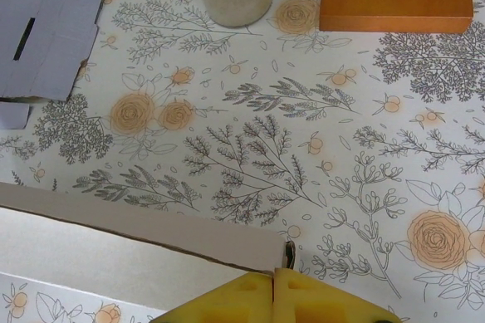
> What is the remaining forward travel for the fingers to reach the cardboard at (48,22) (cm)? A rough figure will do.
About 28cm.
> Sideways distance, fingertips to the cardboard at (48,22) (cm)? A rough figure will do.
About 22cm to the left, I think.
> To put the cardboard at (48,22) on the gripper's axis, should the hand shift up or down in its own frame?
Move the gripper up.
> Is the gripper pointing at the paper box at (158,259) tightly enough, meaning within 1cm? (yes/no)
no
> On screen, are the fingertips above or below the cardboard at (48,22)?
In the picture, the fingertips are below the cardboard at (48,22).
